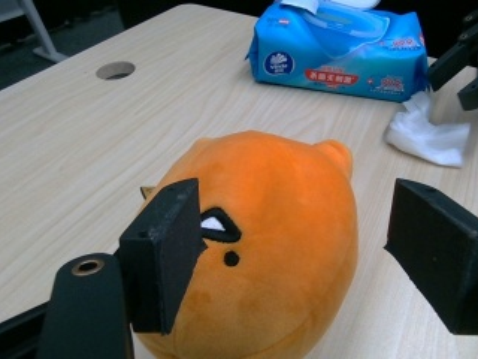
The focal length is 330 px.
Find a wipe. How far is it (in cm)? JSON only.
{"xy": [435, 142], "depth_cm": 31.1}
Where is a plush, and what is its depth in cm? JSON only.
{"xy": [275, 268], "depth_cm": 13.2}
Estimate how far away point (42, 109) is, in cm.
36.5
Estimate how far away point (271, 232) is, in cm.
13.7
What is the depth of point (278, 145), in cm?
16.7
